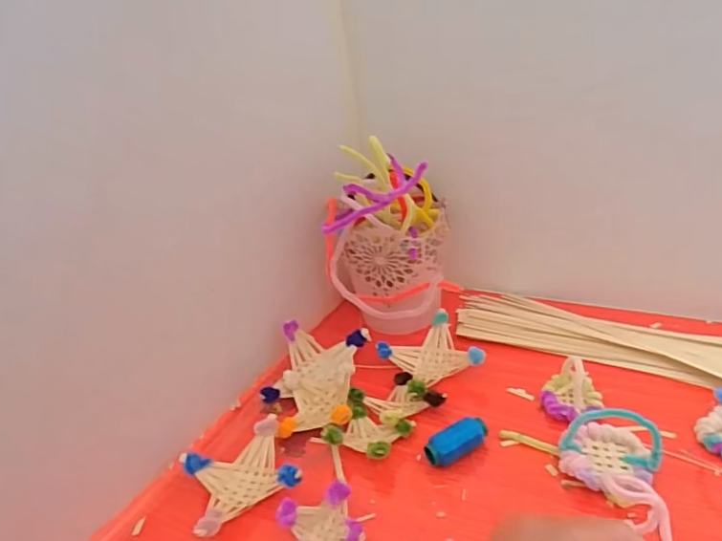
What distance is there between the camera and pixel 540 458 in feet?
1.51

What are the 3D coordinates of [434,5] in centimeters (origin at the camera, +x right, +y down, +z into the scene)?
(8.4, -29.8, 62.7)

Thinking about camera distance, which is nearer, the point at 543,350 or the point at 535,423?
the point at 535,423

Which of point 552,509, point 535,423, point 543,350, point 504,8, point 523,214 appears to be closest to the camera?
point 552,509

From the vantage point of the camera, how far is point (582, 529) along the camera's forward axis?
0.24 meters

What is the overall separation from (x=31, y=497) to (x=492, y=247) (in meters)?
0.65

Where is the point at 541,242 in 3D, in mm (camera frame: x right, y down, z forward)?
(234, -36, 709)

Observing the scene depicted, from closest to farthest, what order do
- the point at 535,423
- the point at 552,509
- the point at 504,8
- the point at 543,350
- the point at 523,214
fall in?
the point at 552,509
the point at 535,423
the point at 543,350
the point at 504,8
the point at 523,214

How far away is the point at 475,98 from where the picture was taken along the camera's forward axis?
673mm

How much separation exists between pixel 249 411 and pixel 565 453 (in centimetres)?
30.2

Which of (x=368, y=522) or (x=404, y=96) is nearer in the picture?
(x=368, y=522)

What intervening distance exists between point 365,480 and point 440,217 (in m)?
0.27

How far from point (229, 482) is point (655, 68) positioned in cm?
61.0

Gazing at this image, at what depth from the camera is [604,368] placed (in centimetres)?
52.9

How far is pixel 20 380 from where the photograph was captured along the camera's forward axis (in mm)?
689

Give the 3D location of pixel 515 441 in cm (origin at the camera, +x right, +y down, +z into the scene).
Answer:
(13.5, 14.8, 47.9)

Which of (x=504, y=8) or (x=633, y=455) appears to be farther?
(x=504, y=8)

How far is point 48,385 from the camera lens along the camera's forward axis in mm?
714

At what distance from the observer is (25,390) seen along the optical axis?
693mm

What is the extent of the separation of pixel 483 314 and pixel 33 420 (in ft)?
1.78

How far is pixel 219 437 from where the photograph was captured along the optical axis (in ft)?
1.76

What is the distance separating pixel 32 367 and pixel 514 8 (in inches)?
27.60

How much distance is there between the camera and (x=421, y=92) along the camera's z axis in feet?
2.18
